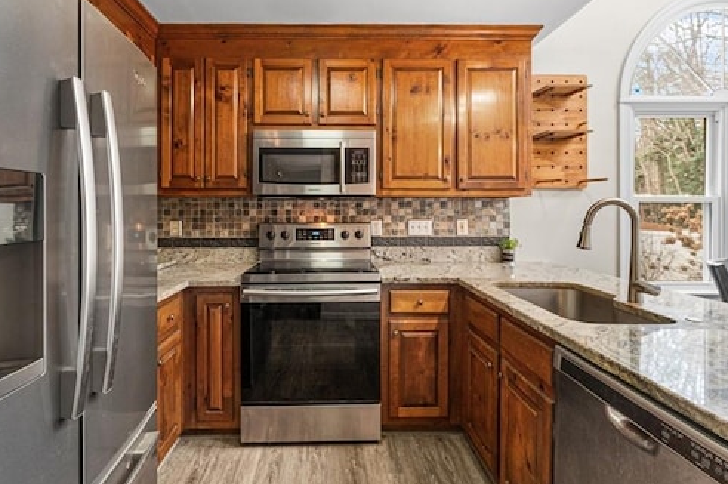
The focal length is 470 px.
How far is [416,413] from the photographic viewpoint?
8.78 feet

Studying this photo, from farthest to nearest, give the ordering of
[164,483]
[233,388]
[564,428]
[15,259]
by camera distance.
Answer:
[233,388] > [164,483] > [564,428] > [15,259]

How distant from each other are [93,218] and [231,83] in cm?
222

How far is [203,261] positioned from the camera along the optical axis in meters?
3.10

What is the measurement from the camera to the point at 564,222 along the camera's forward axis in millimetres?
3397

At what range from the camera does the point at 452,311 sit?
2664 mm

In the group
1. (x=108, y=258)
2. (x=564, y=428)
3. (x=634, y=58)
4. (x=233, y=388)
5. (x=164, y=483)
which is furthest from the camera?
(x=634, y=58)

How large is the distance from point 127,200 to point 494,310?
1.60m

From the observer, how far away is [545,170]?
3.32 m

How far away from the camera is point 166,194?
2819mm

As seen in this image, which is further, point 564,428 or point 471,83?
point 471,83

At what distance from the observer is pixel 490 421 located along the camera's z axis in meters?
2.17

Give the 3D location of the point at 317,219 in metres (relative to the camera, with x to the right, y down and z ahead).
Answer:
(-0.32, -0.15, 3.14)

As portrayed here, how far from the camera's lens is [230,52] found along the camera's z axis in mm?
2786

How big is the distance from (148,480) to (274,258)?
1.90m

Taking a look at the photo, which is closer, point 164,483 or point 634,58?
point 164,483

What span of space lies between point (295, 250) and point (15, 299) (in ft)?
7.73

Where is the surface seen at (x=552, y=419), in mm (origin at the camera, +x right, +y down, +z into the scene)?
(599, 564, 1570)

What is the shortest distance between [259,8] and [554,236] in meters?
2.46

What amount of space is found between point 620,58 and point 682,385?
3093mm

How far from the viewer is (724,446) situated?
906 millimetres

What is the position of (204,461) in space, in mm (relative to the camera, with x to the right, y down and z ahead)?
(-804, 1096, 2381)
